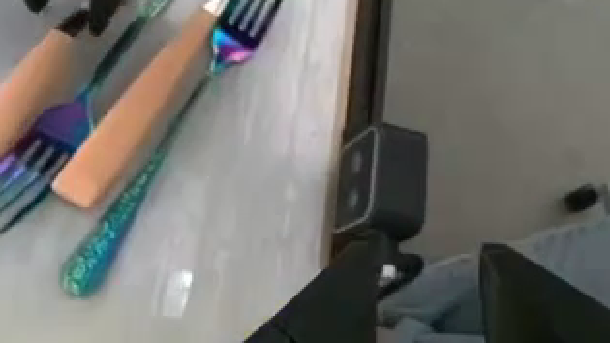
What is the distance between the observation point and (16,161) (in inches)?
10.69

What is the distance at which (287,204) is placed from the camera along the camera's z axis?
29.9 centimetres

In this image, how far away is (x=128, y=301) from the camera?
0.889 feet

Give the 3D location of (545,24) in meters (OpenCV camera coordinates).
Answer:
(0.590, -0.362, 1.479)

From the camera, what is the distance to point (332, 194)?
306 millimetres

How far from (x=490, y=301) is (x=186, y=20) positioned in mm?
253

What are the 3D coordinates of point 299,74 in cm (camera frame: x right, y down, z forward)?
(-0.2, -4.9, 32.0)

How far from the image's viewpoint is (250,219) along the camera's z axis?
0.293m

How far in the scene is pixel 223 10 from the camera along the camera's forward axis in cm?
31.2

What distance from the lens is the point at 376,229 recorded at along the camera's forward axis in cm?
26.0

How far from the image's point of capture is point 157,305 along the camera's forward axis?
0.273m

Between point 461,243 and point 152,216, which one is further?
point 461,243

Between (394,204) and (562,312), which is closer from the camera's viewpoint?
(562,312)

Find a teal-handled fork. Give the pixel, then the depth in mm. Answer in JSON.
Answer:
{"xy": [117, 231], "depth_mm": 275}

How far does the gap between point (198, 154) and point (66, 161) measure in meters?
0.055

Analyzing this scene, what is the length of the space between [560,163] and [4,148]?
4.284 ft

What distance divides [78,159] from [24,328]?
6.9 cm

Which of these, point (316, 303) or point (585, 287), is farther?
point (585, 287)
